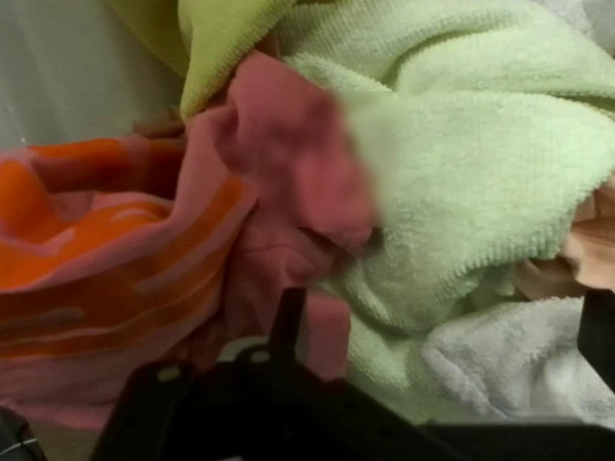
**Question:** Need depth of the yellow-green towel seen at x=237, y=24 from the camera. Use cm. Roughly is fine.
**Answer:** Depth: 18 centimeters.

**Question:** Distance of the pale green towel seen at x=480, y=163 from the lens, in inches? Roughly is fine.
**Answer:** I'd estimate 6 inches.

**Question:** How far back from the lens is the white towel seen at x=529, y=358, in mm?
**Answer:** Approximately 169 millimeters.

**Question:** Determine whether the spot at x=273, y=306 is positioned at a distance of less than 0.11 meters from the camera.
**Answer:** no

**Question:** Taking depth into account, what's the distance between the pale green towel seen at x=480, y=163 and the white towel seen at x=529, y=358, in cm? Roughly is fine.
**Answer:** About 7 centimeters, straight-line.

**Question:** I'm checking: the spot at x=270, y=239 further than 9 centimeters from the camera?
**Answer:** yes

